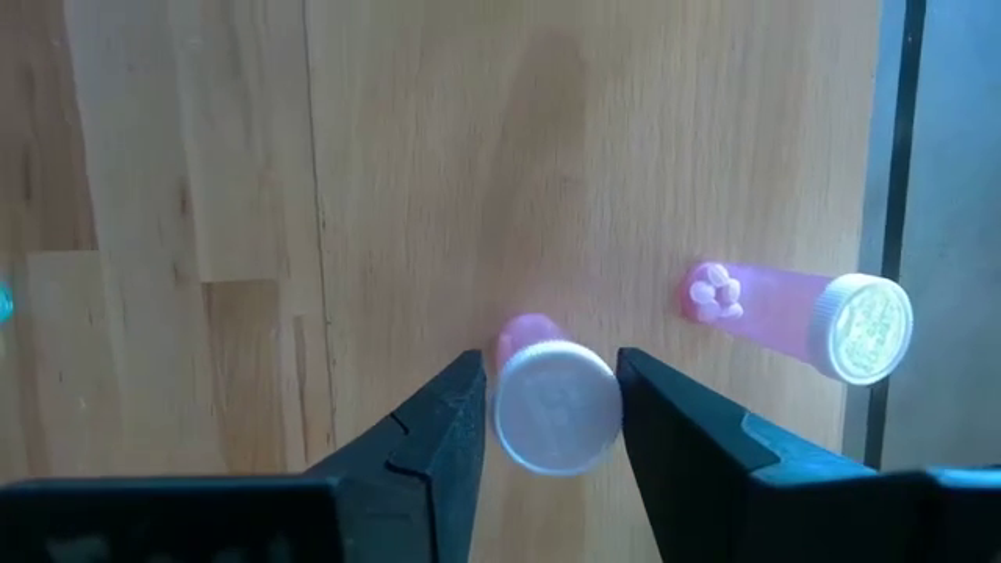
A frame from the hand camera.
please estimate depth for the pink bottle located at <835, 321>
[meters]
0.117 meters
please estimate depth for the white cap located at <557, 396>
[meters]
0.098 meters
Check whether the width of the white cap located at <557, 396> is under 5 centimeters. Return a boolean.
true
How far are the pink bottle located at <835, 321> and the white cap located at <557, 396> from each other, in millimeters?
70 millimeters
